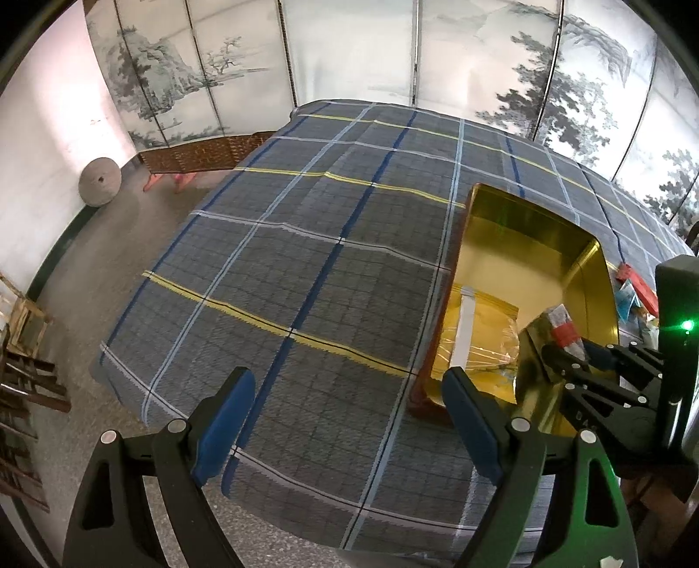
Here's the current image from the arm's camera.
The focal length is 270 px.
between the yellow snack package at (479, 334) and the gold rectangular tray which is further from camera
gold rectangular tray
